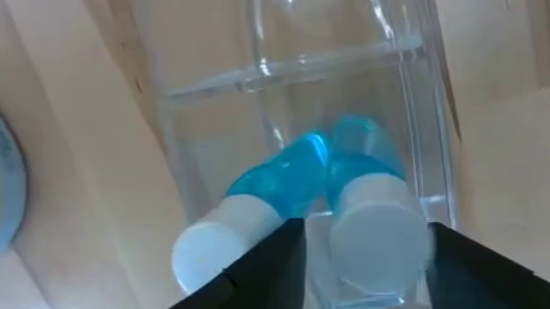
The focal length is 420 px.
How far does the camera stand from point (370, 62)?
168mm

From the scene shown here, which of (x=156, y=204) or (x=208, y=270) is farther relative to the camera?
(x=156, y=204)

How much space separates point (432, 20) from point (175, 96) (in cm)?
11.2

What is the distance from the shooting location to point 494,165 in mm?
167

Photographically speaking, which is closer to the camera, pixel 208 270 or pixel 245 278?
pixel 245 278

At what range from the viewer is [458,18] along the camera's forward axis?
0.156 m

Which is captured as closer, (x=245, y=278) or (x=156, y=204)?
(x=245, y=278)

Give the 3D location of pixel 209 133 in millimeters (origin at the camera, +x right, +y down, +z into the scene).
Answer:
(-28, -9, 191)

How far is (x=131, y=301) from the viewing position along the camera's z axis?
0.226 metres

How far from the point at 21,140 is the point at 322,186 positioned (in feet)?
0.514

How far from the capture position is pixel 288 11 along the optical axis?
0.170 meters

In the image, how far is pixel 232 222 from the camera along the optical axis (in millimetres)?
96

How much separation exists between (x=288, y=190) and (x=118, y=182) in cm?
11.9

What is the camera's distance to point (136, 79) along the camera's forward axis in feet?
0.630

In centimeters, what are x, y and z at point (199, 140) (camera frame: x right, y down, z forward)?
(-3.3, -0.6, 19.4)

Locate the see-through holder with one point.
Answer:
[298, 72]

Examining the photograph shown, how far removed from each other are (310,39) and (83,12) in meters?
0.097

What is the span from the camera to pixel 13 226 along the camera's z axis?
21.7cm
